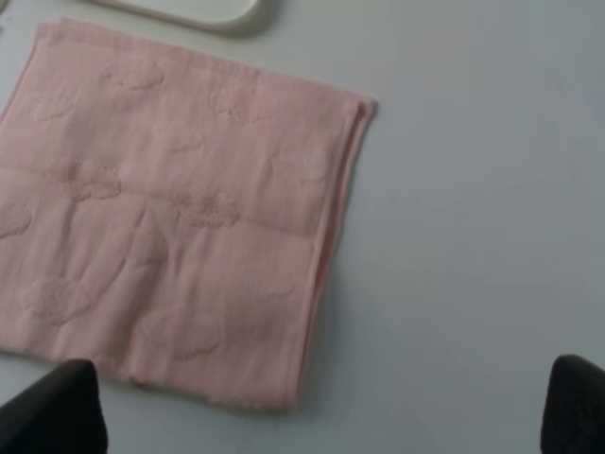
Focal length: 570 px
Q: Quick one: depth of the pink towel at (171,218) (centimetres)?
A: 38.7 centimetres
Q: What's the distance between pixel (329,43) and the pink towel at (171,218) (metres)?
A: 0.177 metres
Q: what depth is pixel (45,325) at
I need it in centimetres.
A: 36.4 centimetres
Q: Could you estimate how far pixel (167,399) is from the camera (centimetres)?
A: 35.8 centimetres
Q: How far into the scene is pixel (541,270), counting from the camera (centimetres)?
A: 39.3 centimetres
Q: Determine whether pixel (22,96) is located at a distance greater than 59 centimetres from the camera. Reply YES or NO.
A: NO
